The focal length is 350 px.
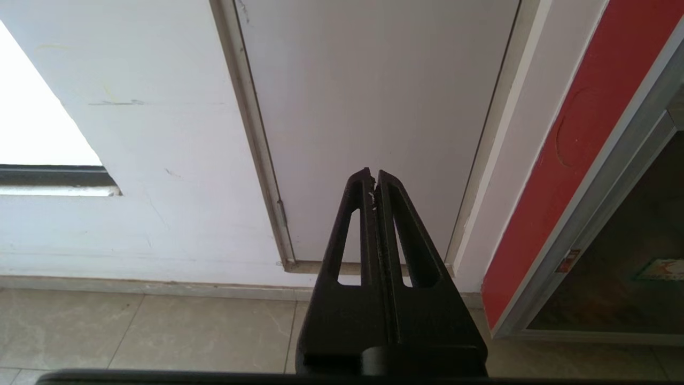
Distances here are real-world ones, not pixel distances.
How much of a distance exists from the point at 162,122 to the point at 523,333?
1101 mm

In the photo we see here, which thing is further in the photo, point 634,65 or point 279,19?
point 279,19

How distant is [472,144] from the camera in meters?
0.826

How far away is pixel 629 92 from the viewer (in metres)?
0.527

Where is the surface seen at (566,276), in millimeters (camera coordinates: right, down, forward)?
(502, 188, 809)

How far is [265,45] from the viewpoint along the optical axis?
0.692 m

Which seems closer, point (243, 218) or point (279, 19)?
point (279, 19)

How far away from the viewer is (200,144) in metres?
0.834

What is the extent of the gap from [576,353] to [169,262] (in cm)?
135.2

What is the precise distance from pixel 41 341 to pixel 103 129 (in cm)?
92.8

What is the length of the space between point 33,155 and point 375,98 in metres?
0.990

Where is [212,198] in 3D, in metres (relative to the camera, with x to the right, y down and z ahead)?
(-0.367, 0.010, 0.965)

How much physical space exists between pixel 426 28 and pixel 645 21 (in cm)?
31.7

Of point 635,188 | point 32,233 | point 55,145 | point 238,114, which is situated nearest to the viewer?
point 635,188

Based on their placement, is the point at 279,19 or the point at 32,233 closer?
the point at 279,19

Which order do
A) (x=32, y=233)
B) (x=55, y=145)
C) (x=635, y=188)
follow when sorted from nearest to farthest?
(x=635, y=188), (x=55, y=145), (x=32, y=233)

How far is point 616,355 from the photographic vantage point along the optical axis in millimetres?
1096

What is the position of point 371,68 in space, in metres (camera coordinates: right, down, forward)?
(0.048, -0.252, 0.708)

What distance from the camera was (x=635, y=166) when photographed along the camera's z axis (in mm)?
575

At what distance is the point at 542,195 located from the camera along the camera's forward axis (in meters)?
0.774

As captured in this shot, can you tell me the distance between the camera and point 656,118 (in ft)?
1.693

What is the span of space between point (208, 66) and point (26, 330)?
1280mm

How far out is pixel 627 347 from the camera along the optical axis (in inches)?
43.37
